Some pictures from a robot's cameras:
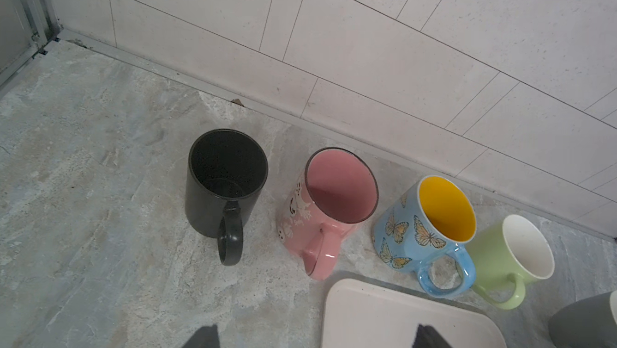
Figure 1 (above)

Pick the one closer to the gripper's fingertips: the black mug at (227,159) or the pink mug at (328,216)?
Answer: pink mug
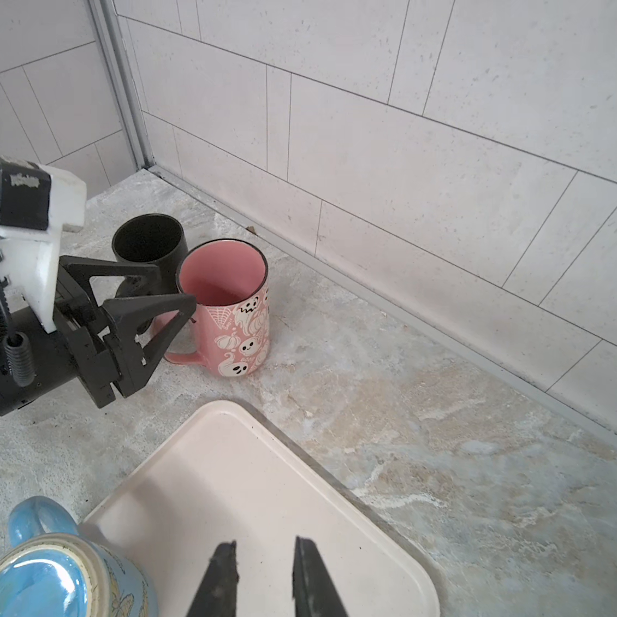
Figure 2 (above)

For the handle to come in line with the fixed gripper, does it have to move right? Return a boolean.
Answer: true
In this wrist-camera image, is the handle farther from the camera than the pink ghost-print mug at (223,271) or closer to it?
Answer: closer
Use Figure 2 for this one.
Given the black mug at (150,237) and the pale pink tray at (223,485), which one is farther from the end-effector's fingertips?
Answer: black mug
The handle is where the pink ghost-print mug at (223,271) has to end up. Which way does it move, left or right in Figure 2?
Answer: left
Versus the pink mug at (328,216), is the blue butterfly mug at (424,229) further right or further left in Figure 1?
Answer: right
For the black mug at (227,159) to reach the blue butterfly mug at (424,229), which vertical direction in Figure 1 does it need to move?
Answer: down
